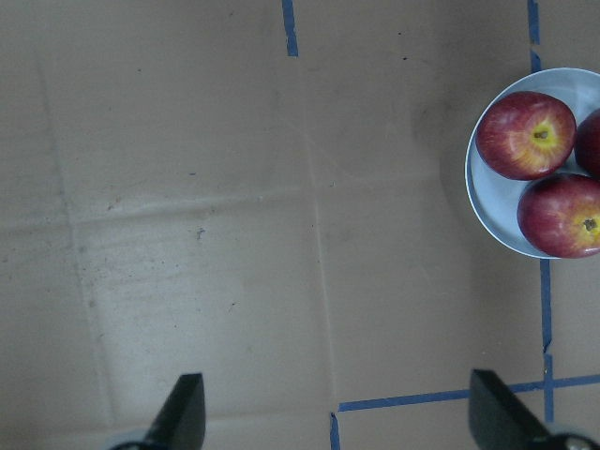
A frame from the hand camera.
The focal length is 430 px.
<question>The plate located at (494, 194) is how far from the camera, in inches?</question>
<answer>About 17.2 in from the camera.</answer>
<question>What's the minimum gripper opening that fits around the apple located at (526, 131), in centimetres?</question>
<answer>It's about 7.7 cm across.</answer>
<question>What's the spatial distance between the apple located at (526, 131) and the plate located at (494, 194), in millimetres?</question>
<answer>Approximately 87 mm.</answer>
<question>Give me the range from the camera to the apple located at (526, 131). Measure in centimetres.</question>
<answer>36.5 cm or so.</answer>
